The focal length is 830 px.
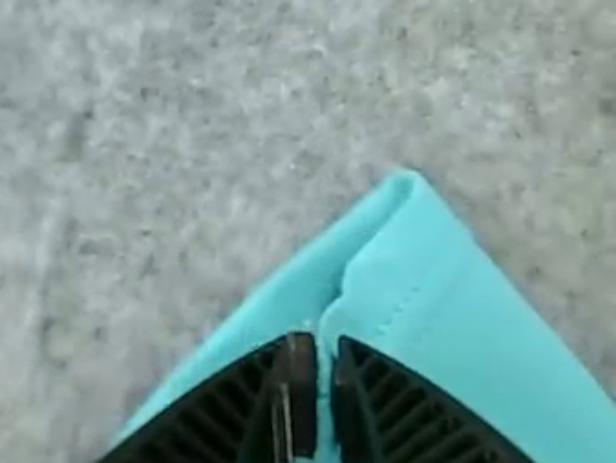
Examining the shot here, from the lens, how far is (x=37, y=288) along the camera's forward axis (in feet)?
0.46

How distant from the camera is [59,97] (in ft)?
0.43

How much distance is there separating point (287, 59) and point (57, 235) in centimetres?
4.7

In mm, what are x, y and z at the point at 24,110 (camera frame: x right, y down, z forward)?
(-44, -19, 132)

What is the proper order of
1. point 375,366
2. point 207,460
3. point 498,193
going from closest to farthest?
point 207,460 → point 375,366 → point 498,193

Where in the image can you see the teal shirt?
(430,306)

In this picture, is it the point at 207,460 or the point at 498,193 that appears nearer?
the point at 207,460

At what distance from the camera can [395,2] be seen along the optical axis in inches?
5.44

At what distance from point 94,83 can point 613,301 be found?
106mm

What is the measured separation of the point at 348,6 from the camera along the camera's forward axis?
13.7 centimetres

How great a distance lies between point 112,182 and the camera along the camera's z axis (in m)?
0.14

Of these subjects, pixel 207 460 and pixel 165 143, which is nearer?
pixel 207 460

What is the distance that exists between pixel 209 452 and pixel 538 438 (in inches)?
3.04

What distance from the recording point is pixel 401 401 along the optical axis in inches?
4.50

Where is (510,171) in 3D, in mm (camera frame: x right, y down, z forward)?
(37, -11, 151)

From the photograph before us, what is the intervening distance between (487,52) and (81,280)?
0.08m

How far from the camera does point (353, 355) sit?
13.0 cm

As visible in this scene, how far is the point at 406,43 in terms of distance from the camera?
14.1cm
